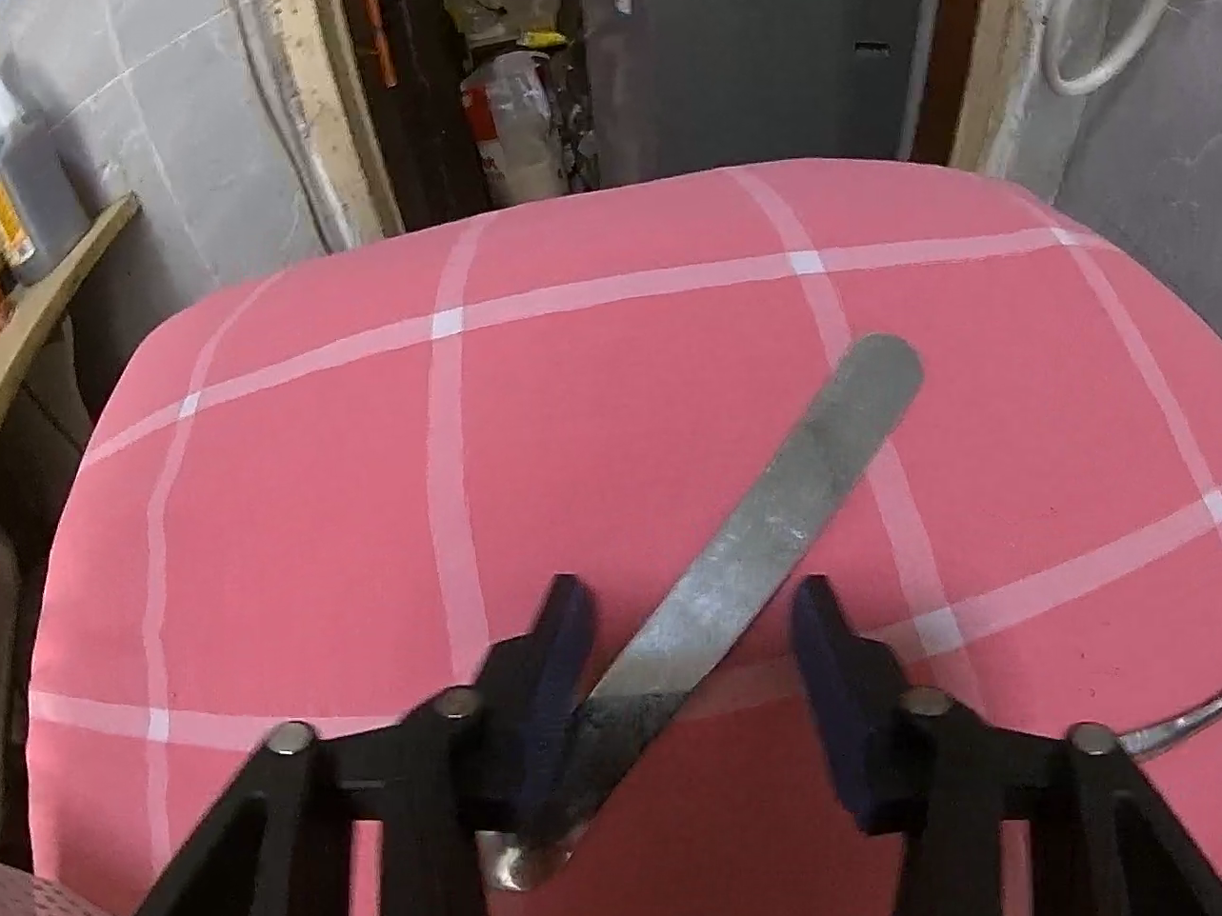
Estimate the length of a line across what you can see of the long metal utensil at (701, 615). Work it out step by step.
True span ≈ 1.7 cm
Endpoints: (669, 591), (735, 641)
Span in the image = √((735 − 669)² + (641 − 591)²) = 83 px
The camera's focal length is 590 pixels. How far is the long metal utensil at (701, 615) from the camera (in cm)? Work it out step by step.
Distance = focal length × true span ÷ span in the image = 590 × 1.7 ÷ 83 = 12.1 cm
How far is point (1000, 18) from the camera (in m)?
0.453
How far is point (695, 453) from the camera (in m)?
0.136
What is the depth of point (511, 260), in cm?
16.8
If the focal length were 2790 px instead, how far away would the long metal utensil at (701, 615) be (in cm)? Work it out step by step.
Distance = focal length × true span ÷ span in the image = 2790 × 1.7 ÷ 83 = 57.1 cm
